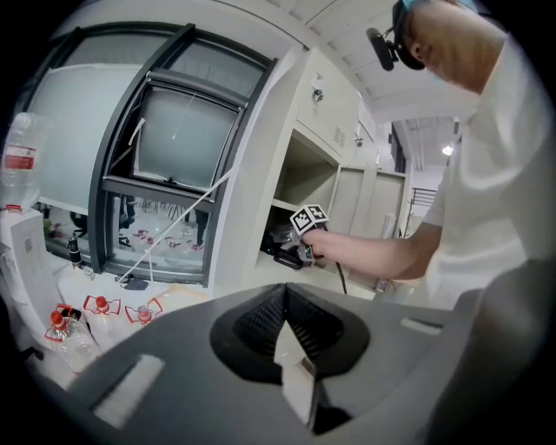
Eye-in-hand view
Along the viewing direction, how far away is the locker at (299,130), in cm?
34.3
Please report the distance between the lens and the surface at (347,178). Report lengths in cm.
45.4
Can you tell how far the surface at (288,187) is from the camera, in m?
0.748
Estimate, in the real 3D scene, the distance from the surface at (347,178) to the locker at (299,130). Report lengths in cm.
25.4
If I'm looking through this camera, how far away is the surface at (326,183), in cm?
53.3
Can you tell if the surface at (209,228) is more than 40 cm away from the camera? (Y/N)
Y
